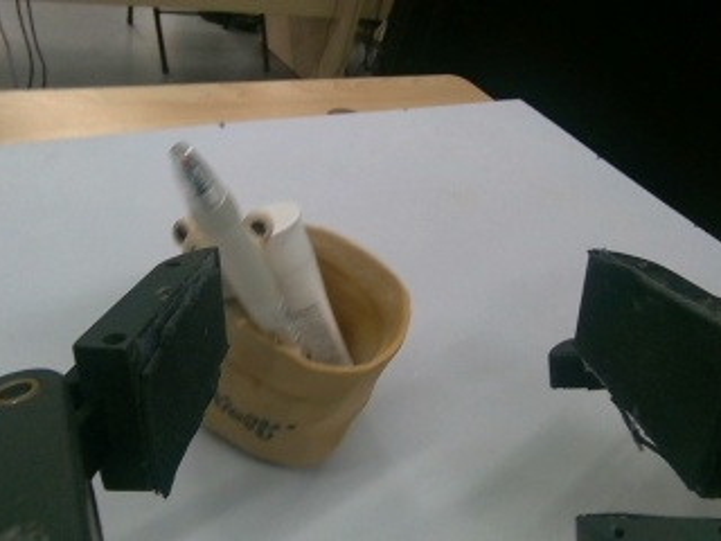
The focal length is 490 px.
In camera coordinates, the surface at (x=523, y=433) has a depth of 26 cm.
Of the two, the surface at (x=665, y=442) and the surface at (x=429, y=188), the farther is the surface at (x=429, y=188).
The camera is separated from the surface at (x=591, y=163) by 53 cm.
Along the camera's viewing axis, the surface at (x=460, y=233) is 37 cm out.
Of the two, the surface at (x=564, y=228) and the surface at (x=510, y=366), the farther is the surface at (x=564, y=228).
